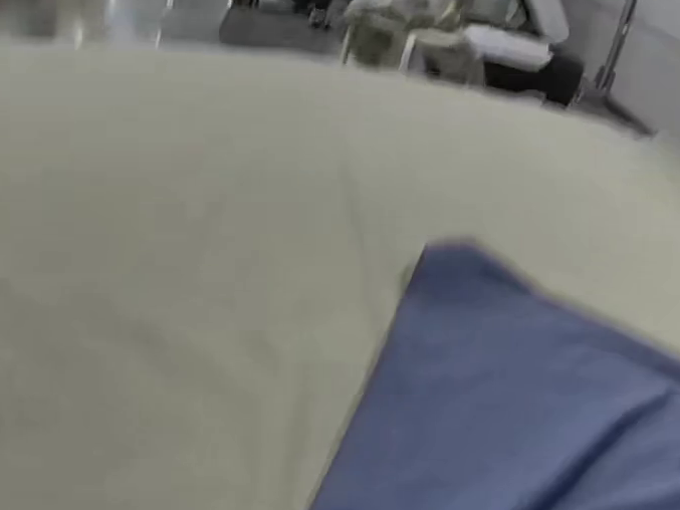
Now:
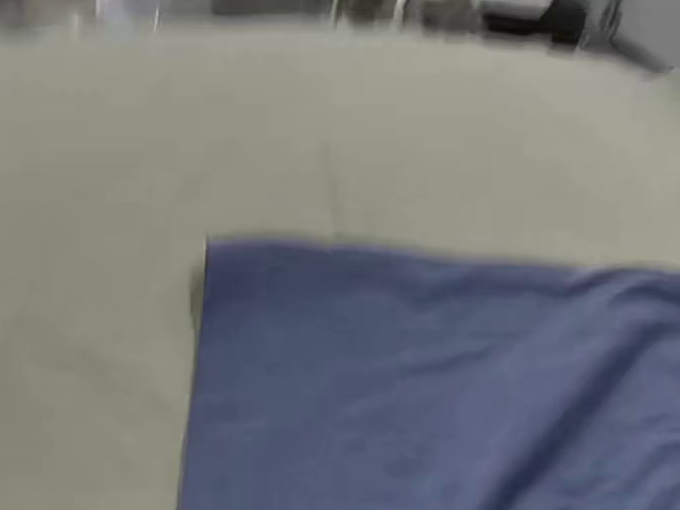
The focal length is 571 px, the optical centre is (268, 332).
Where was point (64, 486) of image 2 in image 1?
[118, 457]
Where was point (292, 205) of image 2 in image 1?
[319, 226]
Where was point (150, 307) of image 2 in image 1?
[192, 303]
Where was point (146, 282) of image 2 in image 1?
[187, 280]
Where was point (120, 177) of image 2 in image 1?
[155, 182]
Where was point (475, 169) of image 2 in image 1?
[483, 210]
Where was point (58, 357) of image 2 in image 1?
[106, 340]
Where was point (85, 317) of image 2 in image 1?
[130, 306]
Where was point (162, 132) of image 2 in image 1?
[192, 145]
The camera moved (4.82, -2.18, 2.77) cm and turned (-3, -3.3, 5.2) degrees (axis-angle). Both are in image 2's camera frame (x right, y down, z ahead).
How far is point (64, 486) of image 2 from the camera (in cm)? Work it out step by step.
In image 1: (118, 457)
Lens distortion: too large to triangulate
Estimated depth ≈ 28.2 cm
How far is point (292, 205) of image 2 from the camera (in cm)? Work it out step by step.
In image 1: (319, 226)
Lens distortion: small
Without the rotation = (319, 226) rotated by (3, 3.3, -5.2) degrees = (342, 188)
Parallax in x = 342 - 292 = 50 px
Pixels from centre = 342 - 268 = 74 px
Depth = (focal length · move right - pixels from centre · move ahead) / parallax = (571 · 4.82 - 74 · 2.77) / 50 = (2752.22 - 204.98) / 50 = 2547.24 / 50 = 50.9 cm
